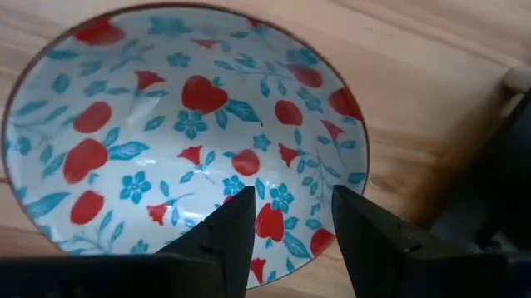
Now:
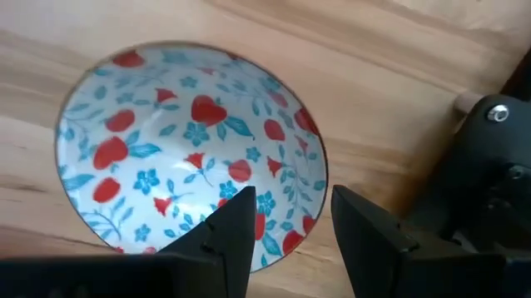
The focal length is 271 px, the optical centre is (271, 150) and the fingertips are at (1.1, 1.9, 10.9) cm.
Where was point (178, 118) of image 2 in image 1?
[166, 107]
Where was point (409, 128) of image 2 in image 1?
[446, 111]
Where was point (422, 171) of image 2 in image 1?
[457, 160]
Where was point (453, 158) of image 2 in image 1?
[501, 146]
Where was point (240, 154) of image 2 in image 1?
[245, 143]
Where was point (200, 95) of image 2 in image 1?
[194, 76]
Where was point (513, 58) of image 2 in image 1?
out of view
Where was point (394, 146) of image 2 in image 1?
[424, 132]
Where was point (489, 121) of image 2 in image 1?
out of view
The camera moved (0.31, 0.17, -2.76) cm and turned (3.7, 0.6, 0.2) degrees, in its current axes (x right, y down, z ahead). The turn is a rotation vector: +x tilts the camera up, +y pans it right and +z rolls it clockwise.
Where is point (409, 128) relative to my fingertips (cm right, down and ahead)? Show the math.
Same point in image 1: (446, 111)
Lens distortion: small
Without the rotation = (446, 111) rotated by (-3.7, -0.6, -0.2) degrees = (441, 128)
Disparity in x = 441 - 409 = 32 px
Pixels from centre = 441 - 271 = 170 px
Depth = (focal length * move right - pixels from centre * move ahead) / disparity = (271 * 0.31 - 170 * (-2.76)) / 32 = (84.01 - (-469.2)) / 32 = 553.21 / 32 = 17.3 cm
Right of the camera = (x - centre x) * depth / focal length = (409 - 271) * 17.3 / 271 = 8.8 cm
Down from the camera = (y - centre y) * depth / focal length = (128 - 150) * 17.3 / 271 = -1.4 cm
From the fingertips = (right, down, depth) - fingertips = (8.8, -1.4, 17.3) - (1.1, 1.9, 10.9) = (7.7, -3.3, 6.4) cm
If I closed now, would that point be between the fingertips? no
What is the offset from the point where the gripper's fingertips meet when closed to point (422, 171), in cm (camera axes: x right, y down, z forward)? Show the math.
Same point in image 1: (457, 160)
Lens distortion: small
Without the rotation = (457, 160) rotated by (-3.7, -0.6, -0.2) degrees = (454, 177)
Disparity in x = 454 - 422 = 32 px
Pixels from centre = 454 - 271 = 183 px
Depth = (focal length * move right - pixels from centre * move ahead) / disparity = (271 * 0.31 - 183 * (-2.76)) / 32 = (84.01 - (-505.08)) / 32 = 589.09 / 32 = 18.4 cm
Right of the camera = (x - centre x) * depth / focal length = (422 - 271) * 18.4 / 271 = 10.3 cm
Down from the camera = (y - centre y) * depth / focal length = (171 - 150) * 18.4 / 271 = 1.4 cm
From the fingertips = (right, down, depth) - fingertips = (10.3, 1.4, 18.4) - (1.1, 1.9, 10.9) = (9.2, -0.5, 7.5) cm
If I closed now, would that point be between the fingertips? no
